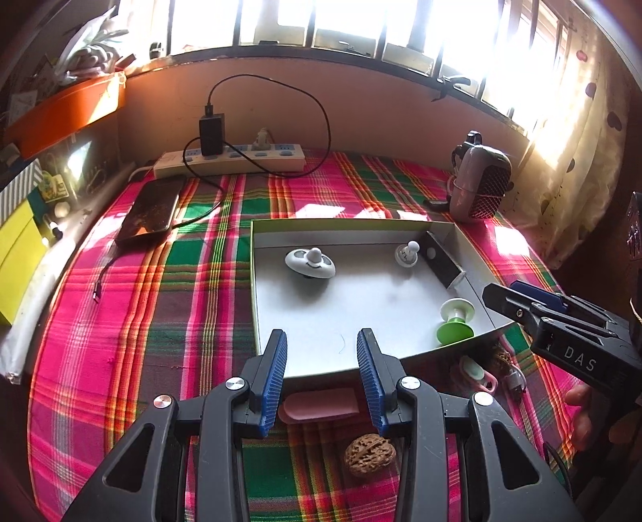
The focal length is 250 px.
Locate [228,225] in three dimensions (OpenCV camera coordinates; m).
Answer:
(-0.106, -0.055, 0.266)

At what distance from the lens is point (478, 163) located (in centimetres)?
27.7

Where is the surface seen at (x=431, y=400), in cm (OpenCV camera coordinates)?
(3.5, 4.1, 6.6)

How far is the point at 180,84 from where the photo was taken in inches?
12.21

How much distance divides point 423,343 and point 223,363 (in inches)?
6.42

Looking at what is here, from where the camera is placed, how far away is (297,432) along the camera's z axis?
138 mm

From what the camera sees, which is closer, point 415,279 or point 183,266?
point 183,266

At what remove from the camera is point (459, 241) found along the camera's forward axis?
0.268 meters

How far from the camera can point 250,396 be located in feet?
0.240

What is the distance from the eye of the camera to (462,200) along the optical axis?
321 mm

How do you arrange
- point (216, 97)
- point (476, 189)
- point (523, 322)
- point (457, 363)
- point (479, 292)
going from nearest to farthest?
point (523, 322) < point (457, 363) < point (479, 292) < point (476, 189) < point (216, 97)

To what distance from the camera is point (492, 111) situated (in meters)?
0.414

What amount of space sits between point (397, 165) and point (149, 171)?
0.501m

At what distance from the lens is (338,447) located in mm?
133

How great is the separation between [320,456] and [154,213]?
11.93 inches

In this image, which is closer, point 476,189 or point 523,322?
point 523,322

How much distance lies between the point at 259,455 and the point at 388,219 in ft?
0.790

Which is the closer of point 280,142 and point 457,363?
point 457,363

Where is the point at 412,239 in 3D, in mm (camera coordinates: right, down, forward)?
(109, -39, 278)

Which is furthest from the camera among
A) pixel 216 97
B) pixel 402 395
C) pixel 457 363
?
pixel 216 97

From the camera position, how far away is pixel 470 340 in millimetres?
164

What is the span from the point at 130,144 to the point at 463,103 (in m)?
0.749

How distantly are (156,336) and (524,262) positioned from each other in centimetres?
51.4
